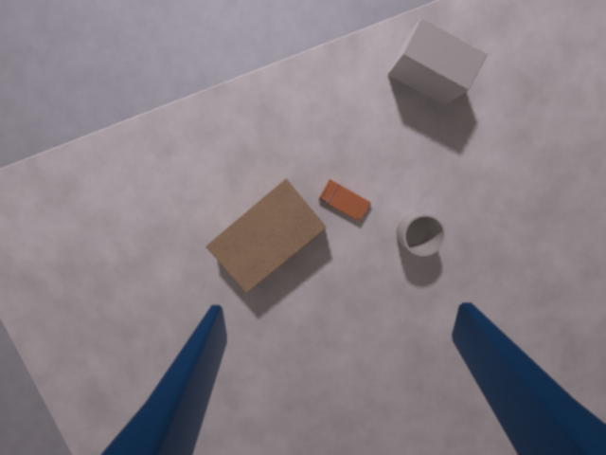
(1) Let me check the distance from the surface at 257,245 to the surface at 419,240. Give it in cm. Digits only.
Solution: 22
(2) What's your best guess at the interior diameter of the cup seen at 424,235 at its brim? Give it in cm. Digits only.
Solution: 5
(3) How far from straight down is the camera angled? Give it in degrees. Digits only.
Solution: 7
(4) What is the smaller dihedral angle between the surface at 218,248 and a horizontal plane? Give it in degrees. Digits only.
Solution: 0
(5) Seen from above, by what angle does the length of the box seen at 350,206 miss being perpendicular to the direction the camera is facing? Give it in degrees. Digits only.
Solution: 29
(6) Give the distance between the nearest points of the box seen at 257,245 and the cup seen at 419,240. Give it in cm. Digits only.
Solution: 9
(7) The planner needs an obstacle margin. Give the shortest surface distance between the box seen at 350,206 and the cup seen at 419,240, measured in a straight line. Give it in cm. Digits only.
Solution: 5
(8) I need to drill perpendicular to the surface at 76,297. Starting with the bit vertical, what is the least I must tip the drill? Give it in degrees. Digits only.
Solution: 0
